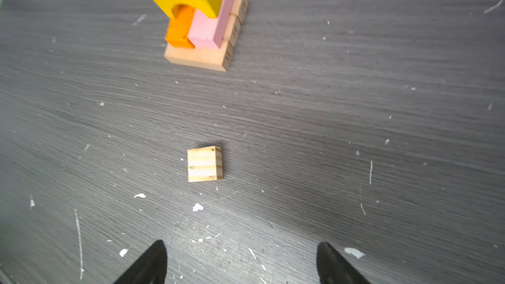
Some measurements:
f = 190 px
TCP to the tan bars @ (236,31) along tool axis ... 16.1 centimeters
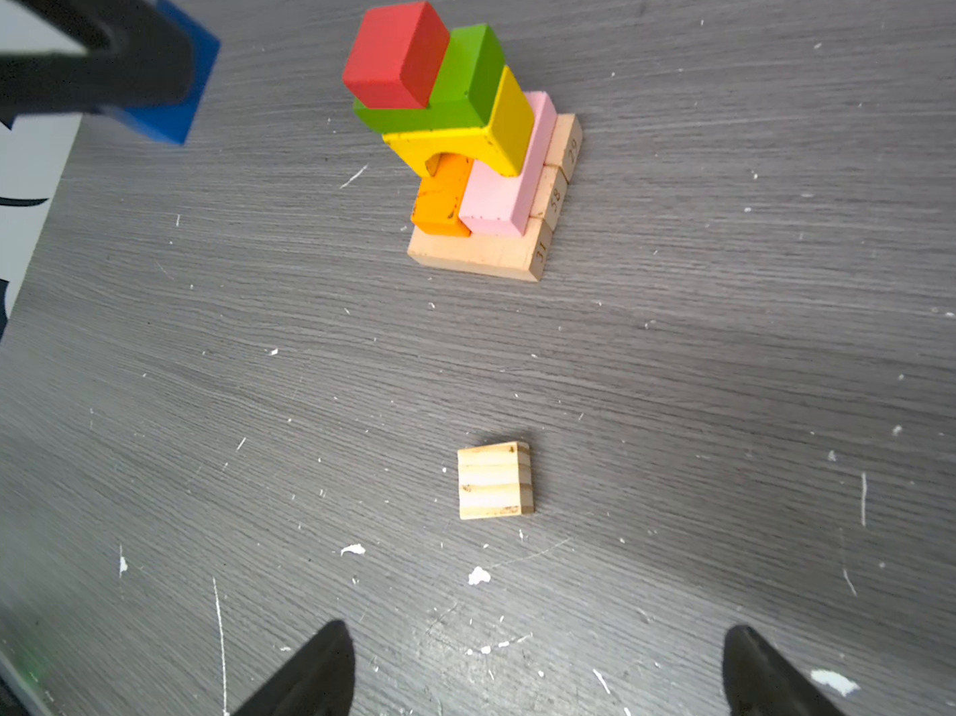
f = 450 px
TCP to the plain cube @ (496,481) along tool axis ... 9.5 centimeters
